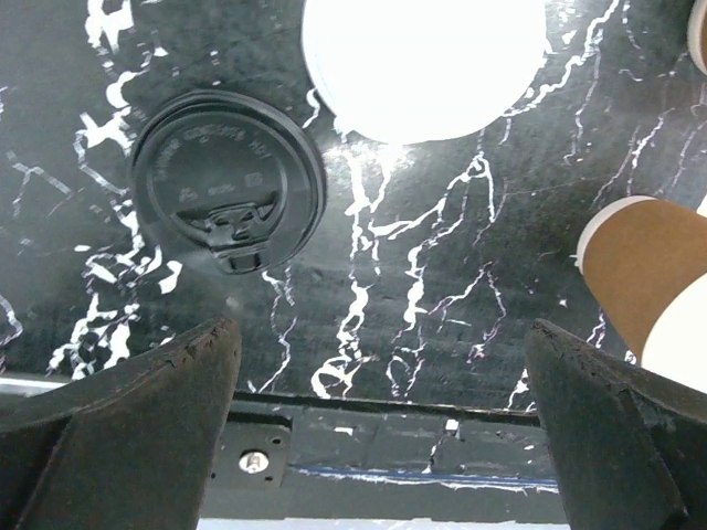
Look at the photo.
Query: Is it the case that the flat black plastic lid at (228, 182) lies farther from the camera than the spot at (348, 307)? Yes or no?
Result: no
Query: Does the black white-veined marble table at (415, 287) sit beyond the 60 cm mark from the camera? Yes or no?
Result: no
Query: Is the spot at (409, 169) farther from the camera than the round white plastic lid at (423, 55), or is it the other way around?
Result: That would be the spot at (409, 169).
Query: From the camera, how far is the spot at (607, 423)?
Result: 9.1 cm, roughly.
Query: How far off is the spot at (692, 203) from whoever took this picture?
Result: 26.6 cm, roughly.
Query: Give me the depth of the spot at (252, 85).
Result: Roughly 22.0 cm from the viewpoint.
